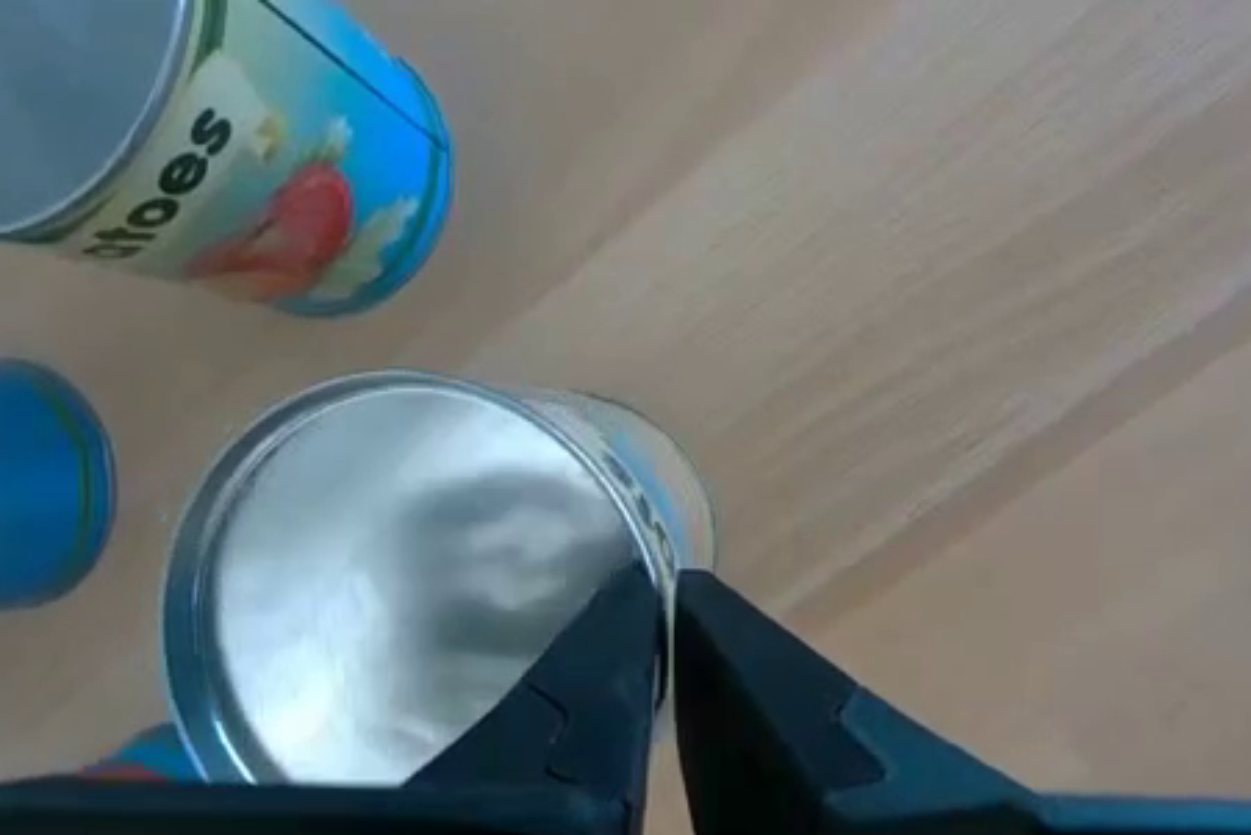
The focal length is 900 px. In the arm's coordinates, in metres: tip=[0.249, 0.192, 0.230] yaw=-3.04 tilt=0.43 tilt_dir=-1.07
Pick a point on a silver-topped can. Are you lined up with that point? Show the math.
Silver-topped can: at (117, 106)
Spot straight below the gripper: (692, 557)
Error right in the picture ≈ -0.073 m
Error up in the picture ≈ 0.067 m
Picture right, in the arm's axes = (cos(yaw), sin(yaw)) = (cos(-3.04), sin(-3.04)) = (-0.995, -0.101)
Picture up, in the arm's axes = (-sin(yaw), cos(yaw)) = (0.101, -0.995)
Move = error right × picture right + error up × picture up = -0.073 × (-0.995, -0.101) + 0.067 × (0.101, -0.995) = (0.079, -0.059) m
Goal = tip + move = (0.249, 0.192) + (0.079, -0.059) = (0.328, 0.133) m
Length of the move = √(0.079² + (-0.059)²) = 0.099 m
Lined up (within 0.02 m)? 0.099 ≥ 0.02, so no
